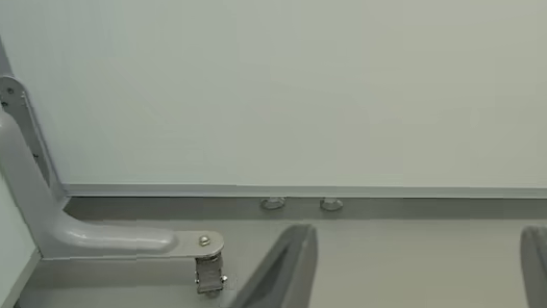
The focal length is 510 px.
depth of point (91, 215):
87.9 cm.
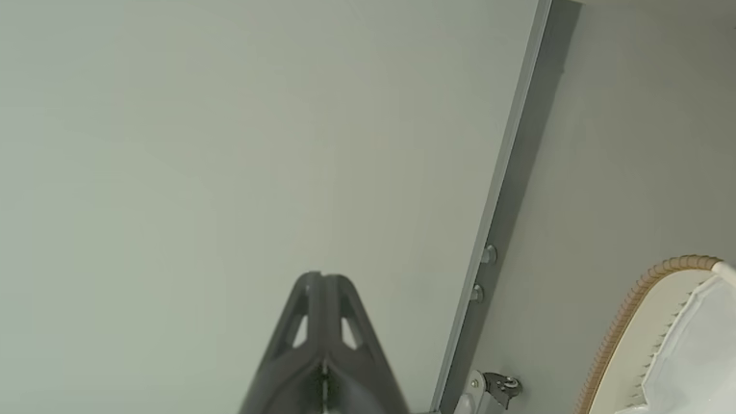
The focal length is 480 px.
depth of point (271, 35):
68.6 cm.
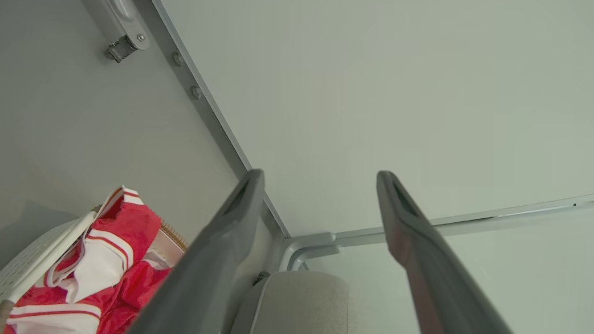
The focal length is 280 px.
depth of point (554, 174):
69.5 cm.
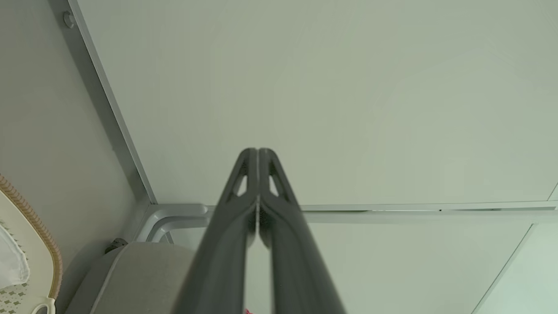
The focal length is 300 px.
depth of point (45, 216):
60.2 cm.
